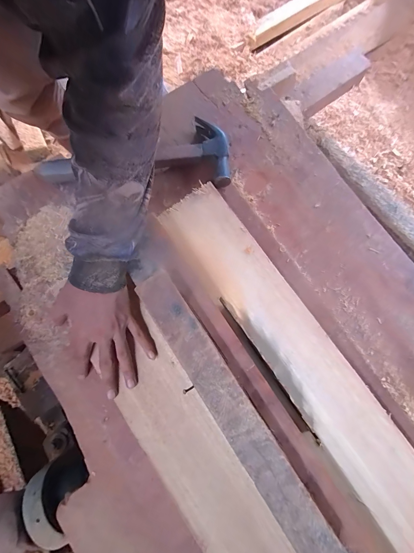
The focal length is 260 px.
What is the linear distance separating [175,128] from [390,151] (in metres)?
1.045

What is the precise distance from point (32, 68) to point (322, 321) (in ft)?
2.225

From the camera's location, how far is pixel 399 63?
1142 mm

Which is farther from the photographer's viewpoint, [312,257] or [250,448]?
[312,257]

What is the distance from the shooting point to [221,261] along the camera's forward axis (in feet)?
1.330

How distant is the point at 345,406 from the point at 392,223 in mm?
358

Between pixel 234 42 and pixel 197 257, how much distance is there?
1437mm

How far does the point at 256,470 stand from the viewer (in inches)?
11.15

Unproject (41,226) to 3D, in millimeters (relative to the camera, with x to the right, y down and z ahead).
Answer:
(-280, -83, 453)

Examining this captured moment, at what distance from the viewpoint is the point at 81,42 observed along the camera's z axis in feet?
0.571

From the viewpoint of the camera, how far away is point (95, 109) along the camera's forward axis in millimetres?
207

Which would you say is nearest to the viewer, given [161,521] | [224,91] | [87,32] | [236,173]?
[87,32]

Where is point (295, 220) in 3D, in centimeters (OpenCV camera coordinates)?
(15.3, -9.5, 43.5)

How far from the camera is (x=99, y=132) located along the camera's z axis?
223mm

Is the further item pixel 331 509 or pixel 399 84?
pixel 399 84

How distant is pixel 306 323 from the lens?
0.375 metres

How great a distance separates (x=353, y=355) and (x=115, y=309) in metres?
0.363

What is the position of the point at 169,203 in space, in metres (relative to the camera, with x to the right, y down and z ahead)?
(-0.064, -0.125, 0.453)

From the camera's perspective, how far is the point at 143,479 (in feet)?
1.167

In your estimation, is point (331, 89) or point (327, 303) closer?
point (327, 303)

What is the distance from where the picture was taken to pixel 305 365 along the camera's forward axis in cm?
35.7

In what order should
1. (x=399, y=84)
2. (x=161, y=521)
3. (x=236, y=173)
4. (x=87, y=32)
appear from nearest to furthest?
(x=87, y=32) → (x=161, y=521) → (x=236, y=173) → (x=399, y=84)

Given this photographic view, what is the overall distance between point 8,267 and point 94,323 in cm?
20.8
